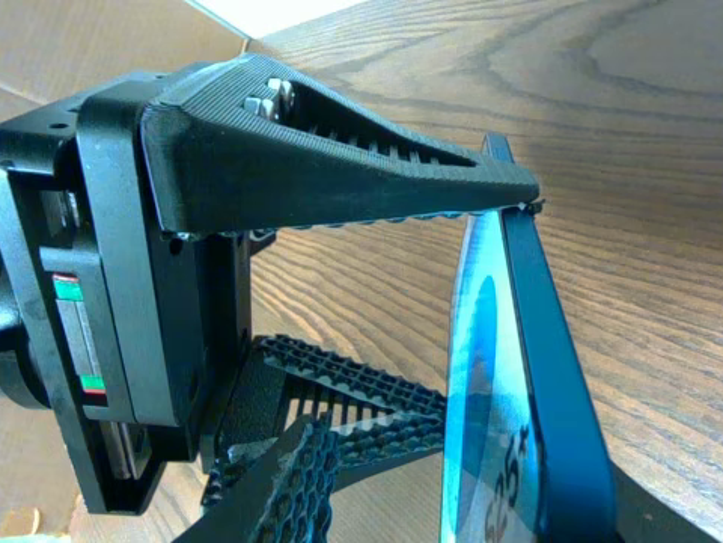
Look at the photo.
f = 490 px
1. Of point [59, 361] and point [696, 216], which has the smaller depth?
point [59, 361]
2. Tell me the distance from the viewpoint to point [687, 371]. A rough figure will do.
21 cm
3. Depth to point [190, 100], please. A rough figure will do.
8 cm
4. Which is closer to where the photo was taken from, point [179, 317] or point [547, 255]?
point [179, 317]
